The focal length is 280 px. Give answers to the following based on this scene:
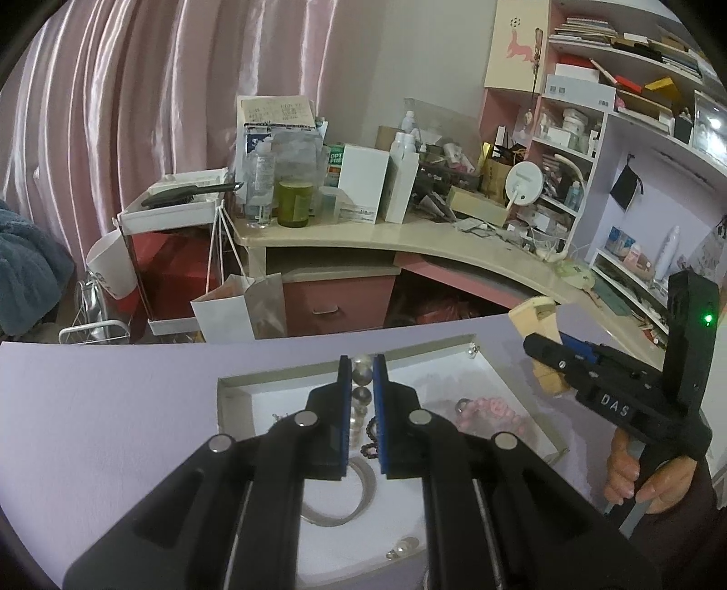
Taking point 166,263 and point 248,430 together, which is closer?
point 248,430

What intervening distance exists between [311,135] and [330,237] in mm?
248

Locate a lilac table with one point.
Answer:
(114, 409)

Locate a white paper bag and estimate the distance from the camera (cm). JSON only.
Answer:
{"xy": [236, 309], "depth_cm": 48.6}

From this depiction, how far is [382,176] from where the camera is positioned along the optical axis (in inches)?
24.73

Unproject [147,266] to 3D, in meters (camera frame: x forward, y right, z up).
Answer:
(0.447, -0.442, 0.062)

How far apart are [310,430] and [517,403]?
28.6 centimetres

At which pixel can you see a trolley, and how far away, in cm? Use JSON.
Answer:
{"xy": [173, 213], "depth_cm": 39.6}

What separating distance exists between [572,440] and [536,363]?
0.175 meters

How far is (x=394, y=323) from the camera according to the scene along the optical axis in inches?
40.11

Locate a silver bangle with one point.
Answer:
[336, 499]

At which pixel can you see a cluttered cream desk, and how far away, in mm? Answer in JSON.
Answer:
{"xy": [409, 236], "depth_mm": 683}

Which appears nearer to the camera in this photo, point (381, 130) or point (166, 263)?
point (166, 263)

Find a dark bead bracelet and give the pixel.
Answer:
(370,436)

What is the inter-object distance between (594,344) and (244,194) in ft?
2.104

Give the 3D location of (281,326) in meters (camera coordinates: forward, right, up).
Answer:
(0.637, -0.191, -0.071)

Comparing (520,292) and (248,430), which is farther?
(520,292)

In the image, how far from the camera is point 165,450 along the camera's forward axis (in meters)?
0.168

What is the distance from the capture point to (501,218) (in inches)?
34.20

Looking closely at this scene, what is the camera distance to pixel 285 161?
54.2cm

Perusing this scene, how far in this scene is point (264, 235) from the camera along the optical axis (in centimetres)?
53.7

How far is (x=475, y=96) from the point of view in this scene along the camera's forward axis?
2.906 feet

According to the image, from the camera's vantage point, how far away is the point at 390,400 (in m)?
0.086
